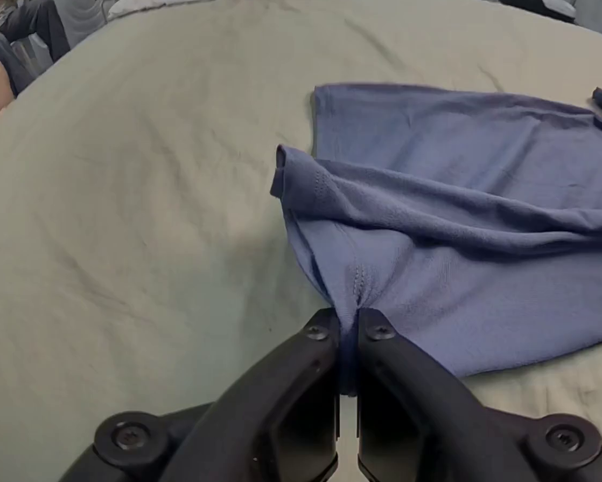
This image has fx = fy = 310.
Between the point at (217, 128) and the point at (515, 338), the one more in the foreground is the point at (515, 338).
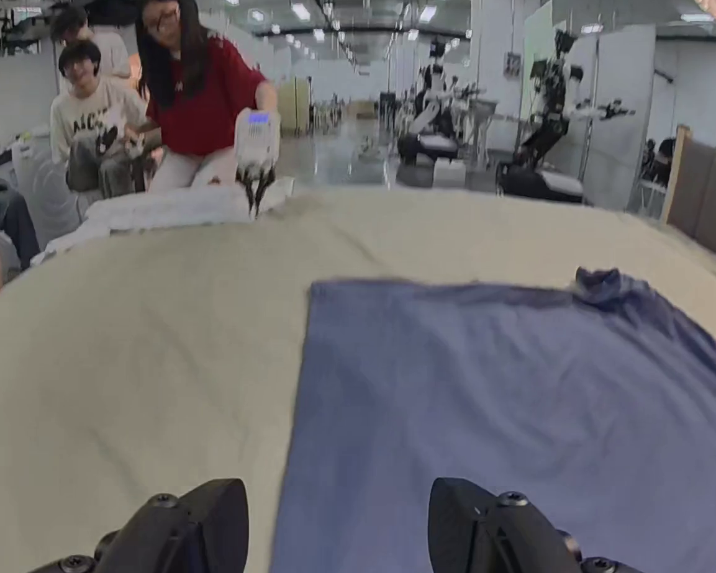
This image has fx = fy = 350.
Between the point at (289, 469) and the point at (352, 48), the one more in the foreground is the point at (289, 469).
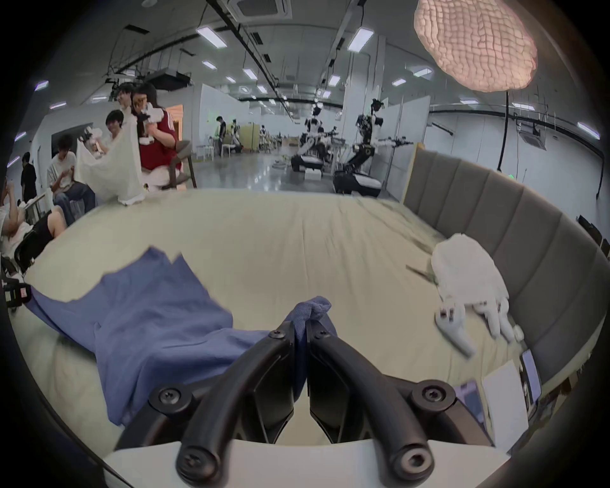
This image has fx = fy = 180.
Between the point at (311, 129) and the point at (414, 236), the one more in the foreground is the point at (414, 236).
